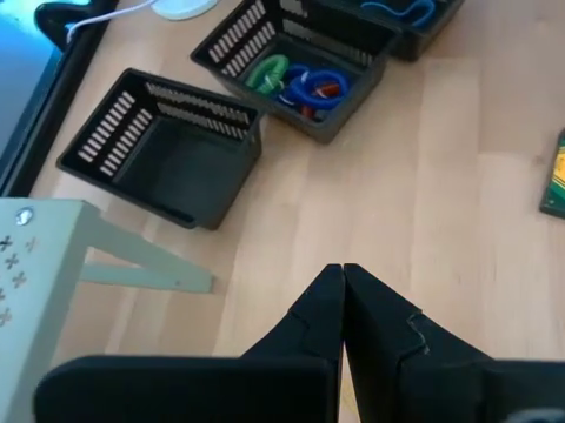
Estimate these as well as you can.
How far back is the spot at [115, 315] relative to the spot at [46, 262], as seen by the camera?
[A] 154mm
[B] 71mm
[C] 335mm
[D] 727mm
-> A
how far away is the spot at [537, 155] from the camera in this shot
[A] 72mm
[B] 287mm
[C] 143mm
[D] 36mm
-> B
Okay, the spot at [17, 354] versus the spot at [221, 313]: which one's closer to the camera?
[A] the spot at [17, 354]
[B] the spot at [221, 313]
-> A
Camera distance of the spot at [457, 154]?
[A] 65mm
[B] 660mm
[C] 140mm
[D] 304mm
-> D
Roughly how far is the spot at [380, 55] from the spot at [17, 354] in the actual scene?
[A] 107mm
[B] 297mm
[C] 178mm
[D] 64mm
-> B
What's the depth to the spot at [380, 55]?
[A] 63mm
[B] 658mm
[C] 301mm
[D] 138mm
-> C
